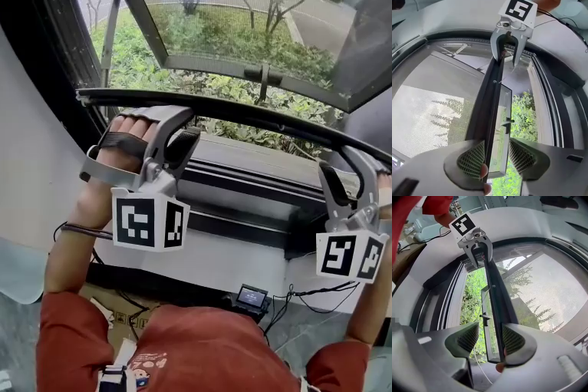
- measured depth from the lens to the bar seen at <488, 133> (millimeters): 109
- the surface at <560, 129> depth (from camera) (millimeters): 115
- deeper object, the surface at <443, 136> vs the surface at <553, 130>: surface at <443, 136>
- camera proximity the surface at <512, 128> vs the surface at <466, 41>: surface at <466, 41>
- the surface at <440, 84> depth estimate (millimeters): 392
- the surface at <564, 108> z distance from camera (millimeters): 153
